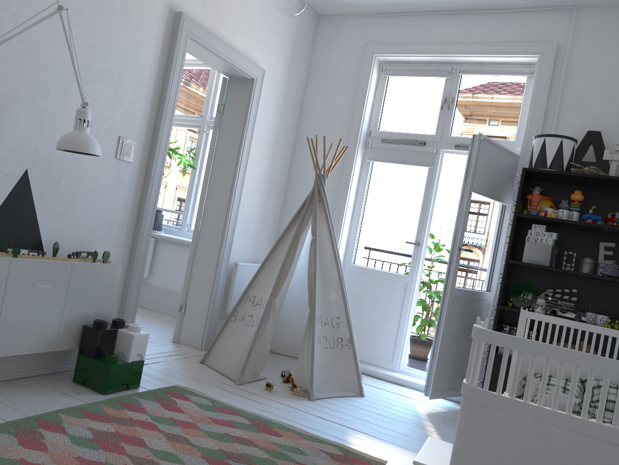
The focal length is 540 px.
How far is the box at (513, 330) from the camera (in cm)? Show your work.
Endpoints: (502, 325), (539, 333)
Actual size ≈ 25.1 cm
Size in the image = sqrt((539 - 502)^2 + (333 - 325)^2) = 38 px
Depth = focal length * actual size / size in the image = 540 * 25.1 / 38 = 356.7 cm
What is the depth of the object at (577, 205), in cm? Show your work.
Endpoints: (579, 190), (572, 220)
Actual size ≈ 19.9 cm
Size in the image = sqrt((579 - 572)^2 + (220 - 190)^2) = 31 px
Depth = focal length * actual size / size in the image = 540 * 19.9 / 31 = 346.6 cm
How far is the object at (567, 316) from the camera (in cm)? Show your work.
Endpoints: (549, 311), (586, 318)
Actual size ≈ 23.6 cm
Size in the image = sqrt((586 - 549)^2 + (318 - 311)^2) = 38 px
Depth = focal length * actual size / size in the image = 540 * 23.6 / 38 = 335.4 cm
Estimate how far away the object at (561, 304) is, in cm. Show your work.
Endpoints: (545, 302), (577, 302)
Actual size ≈ 20.8 cm
Size in the image = 577 - 545 = 32 px
Depth = focal length * actual size / size in the image = 540 * 20.8 / 32 = 351.0 cm
